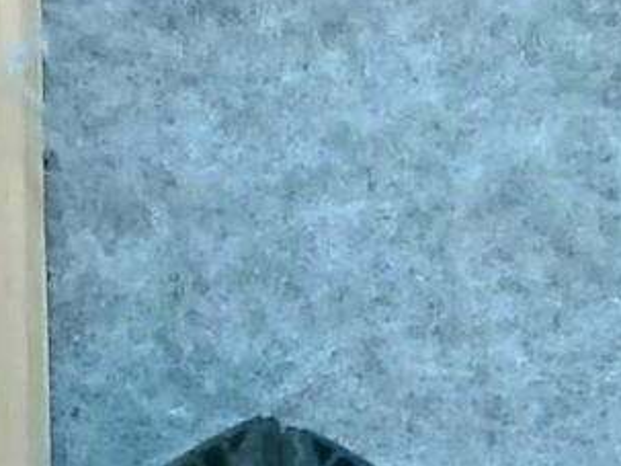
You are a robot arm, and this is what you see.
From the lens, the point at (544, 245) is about 0.141 m away.
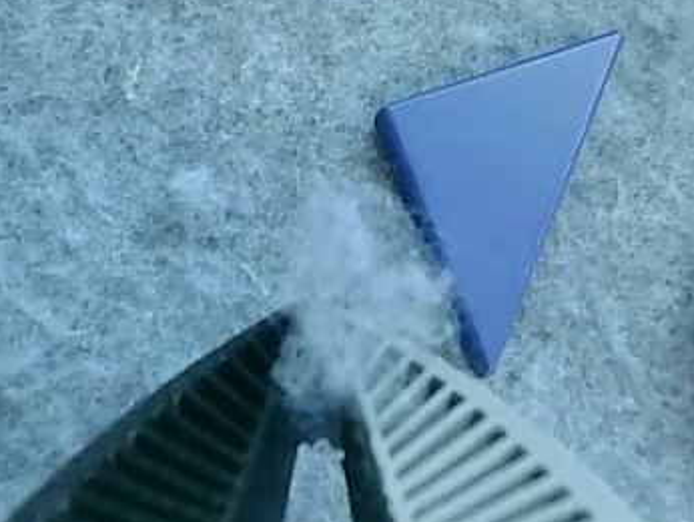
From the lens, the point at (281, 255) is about 0.146 m away.
